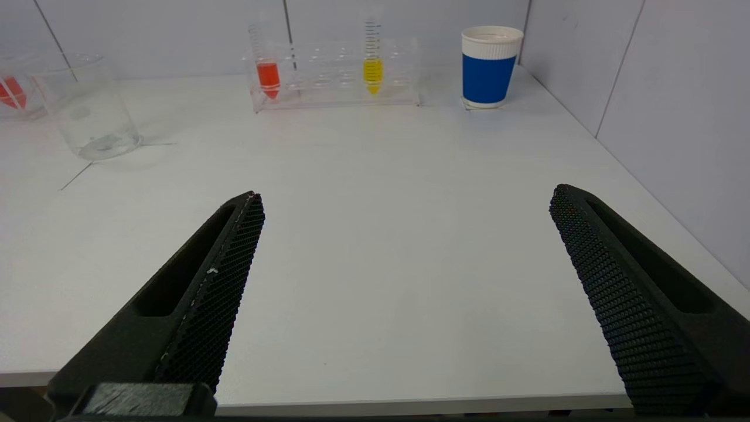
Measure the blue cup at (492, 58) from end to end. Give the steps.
True size ~ 10.7 cm
Endpoints: (492, 26), (492, 107)
Size in pixels = 107 - 26 = 81 px
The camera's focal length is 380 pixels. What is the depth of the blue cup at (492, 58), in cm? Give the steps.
Distance = focal length * true size / size in pixels = 380 * 10.7 / 81 = 50.2 cm
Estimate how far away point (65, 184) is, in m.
0.407
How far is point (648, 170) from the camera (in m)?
0.360
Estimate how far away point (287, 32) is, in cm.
64.0
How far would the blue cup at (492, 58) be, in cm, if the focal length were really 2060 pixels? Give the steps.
Distance = focal length * true size / size in pixels = 2060 * 10.7 / 81 = 272.1 cm
